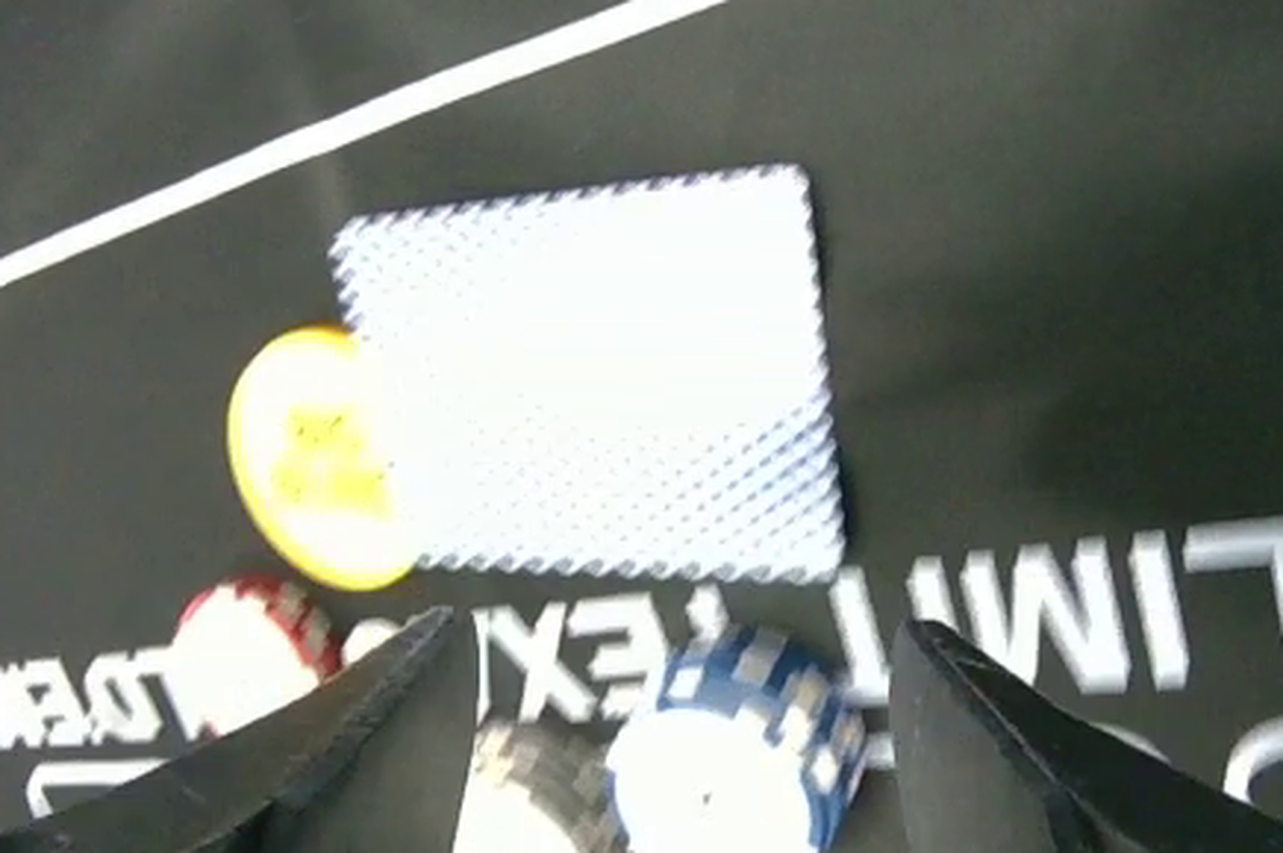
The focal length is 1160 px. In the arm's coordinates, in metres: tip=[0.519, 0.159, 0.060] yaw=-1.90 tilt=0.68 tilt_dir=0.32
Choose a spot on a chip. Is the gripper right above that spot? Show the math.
Chip: at (734, 775)
Spot straight below the gripper: (801, 532)
Error right in the picture: about -0.006 m
Error up in the picture: about -0.040 m
Picture right, in the arm's axes = (cos(yaw), sin(yaw)) = (cos(-1.90), sin(-1.90)) = (-0.323, -0.946)
Picture up, in the arm's axes = (-sin(yaw), cos(yaw)) = (0.946, -0.323)
Move = error right * picture right + error up * picture up = -0.006 * (-0.323, -0.946) + (-0.040) * (0.946, -0.323) = (-0.036, 0.019) m
Target = tip + move = (0.519, 0.159) + (-0.036, 0.019) = (0.483, 0.178) m
Length of the move = sqrt((-0.036)^2 + 0.019^2) = 0.041 m
Lined up (within 0.02 m)? 0.041 >= 0.02, so no
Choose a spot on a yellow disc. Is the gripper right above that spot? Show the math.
Yellow disc: at (304, 445)
Spot straight below the gripper: (801, 532)
Error right in the picture: about -0.103 m
Error up in the picture: about 0.000 m
Picture right, in the arm's axes = (cos(yaw), sin(yaw)) = (cos(-1.90), sin(-1.90)) = (-0.323, -0.946)
Picture up, in the arm's axes = (-sin(yaw), cos(yaw)) = (0.946, -0.323)
Move = error right * picture right + error up * picture up = -0.103 * (-0.323, -0.946) + 0.000 * (0.946, -0.323) = (0.033, 0.097) m
Target = tip + move = (0.519, 0.159) + (0.033, 0.097) = (0.552, 0.256) m
Length of the move = sqrt(0.033^2 + 0.097^2) = 0.102 m
Lined up (within 0.02 m)? 0.102 >= 0.02, so no
